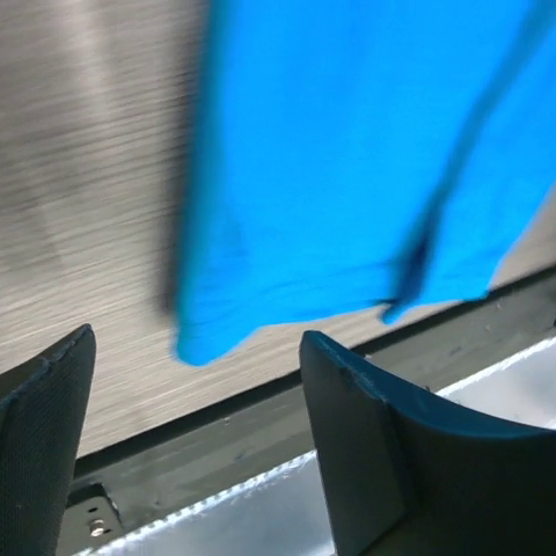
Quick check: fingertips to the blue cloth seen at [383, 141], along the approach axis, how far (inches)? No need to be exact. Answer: 3
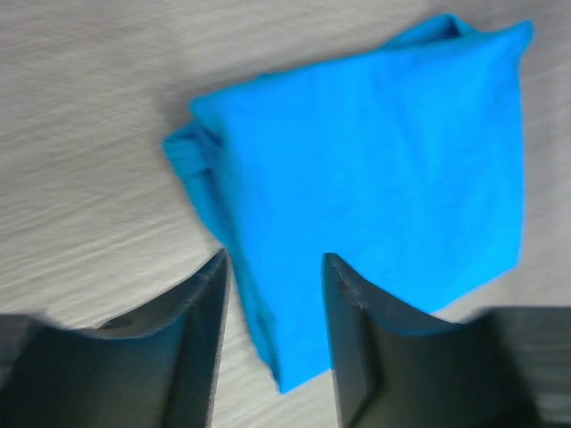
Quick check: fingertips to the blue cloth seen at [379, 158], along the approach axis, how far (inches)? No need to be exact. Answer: 4
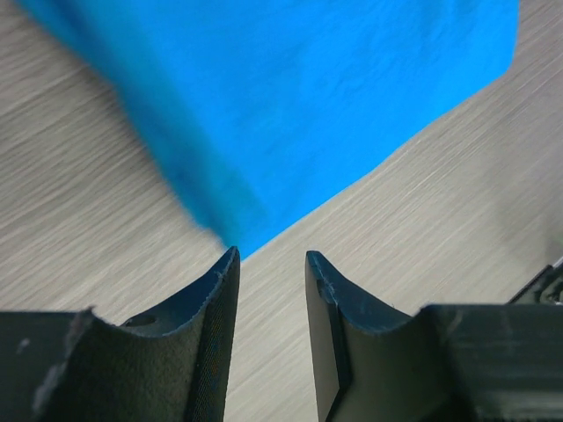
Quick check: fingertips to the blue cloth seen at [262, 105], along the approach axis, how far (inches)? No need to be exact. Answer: 3
